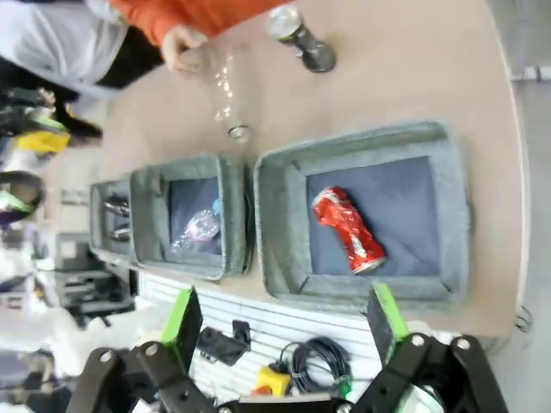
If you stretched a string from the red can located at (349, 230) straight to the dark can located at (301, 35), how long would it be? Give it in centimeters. 28.4 cm
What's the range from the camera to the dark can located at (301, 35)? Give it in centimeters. 39.4 cm
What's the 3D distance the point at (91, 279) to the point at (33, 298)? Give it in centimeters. 91.5 cm
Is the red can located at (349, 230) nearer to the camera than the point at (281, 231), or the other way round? the red can located at (349, 230)
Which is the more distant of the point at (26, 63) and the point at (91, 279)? the point at (91, 279)
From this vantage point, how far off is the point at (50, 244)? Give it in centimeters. 187.4 cm
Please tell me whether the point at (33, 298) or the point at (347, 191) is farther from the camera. the point at (33, 298)
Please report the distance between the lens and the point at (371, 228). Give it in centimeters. 44.1 cm
